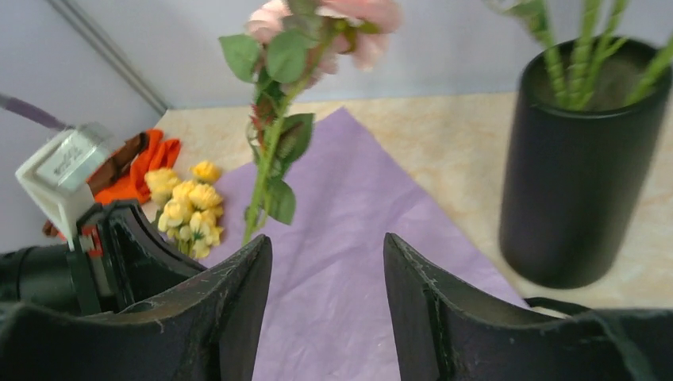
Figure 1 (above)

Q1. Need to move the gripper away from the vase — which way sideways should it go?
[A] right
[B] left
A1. [B]

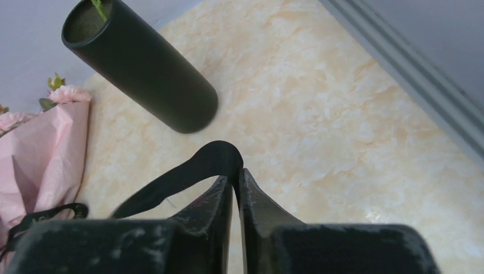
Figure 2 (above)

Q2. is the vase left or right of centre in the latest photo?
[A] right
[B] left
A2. [B]

